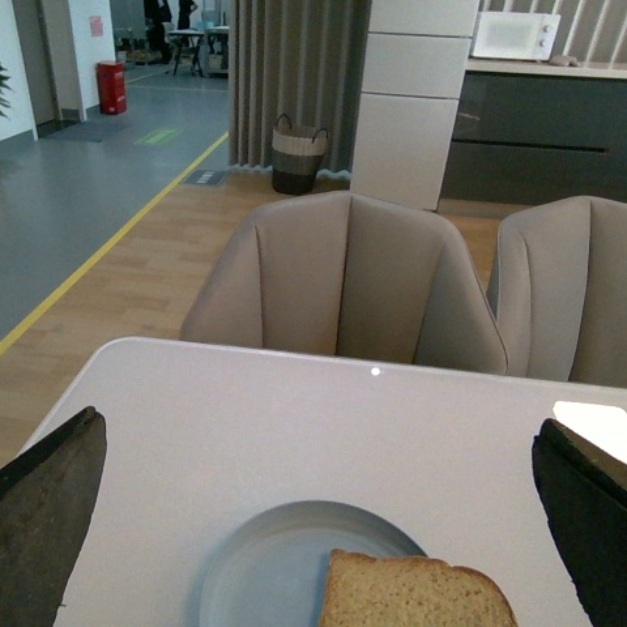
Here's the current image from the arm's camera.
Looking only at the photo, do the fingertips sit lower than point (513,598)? No.
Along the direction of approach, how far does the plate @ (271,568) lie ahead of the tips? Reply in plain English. The approach depth from the fingertips to the plate @ (271,568) is about 19.7 cm.
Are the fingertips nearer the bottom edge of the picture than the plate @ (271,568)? No.
